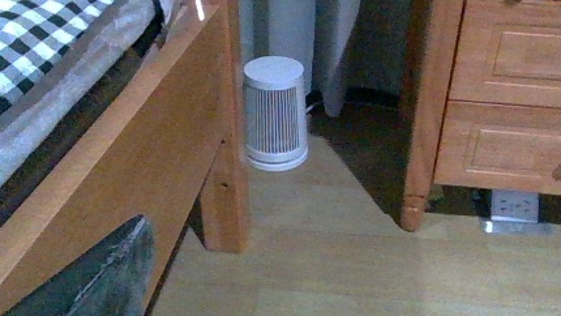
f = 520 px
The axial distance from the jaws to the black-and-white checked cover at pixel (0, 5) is 20 cm.
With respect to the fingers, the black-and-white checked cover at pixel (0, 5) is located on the left.
